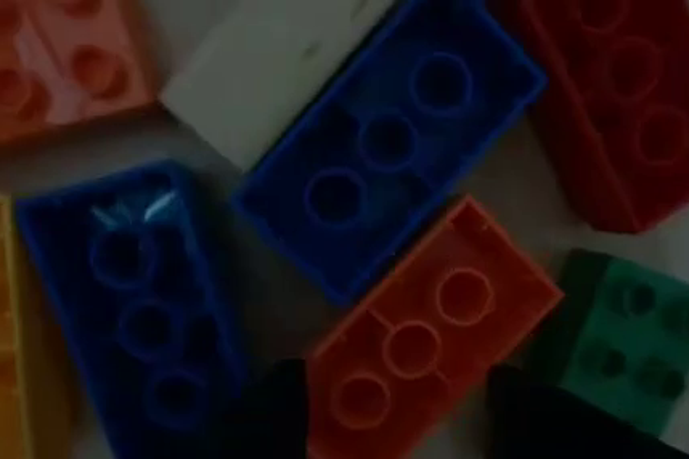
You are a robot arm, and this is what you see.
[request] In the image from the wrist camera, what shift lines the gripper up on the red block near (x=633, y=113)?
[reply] Jog 50 mm to the right and 53 mm up.
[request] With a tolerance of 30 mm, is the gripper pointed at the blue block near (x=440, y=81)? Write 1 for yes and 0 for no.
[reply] 0
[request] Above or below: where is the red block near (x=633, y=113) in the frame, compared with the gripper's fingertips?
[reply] The red block near (x=633, y=113) appears above the gripper's fingertips in the frame.
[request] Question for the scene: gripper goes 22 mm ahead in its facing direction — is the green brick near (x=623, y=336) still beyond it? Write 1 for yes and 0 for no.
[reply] 0
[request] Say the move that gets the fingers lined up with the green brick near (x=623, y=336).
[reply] Adjust 52 mm to the right and 5 mm up.
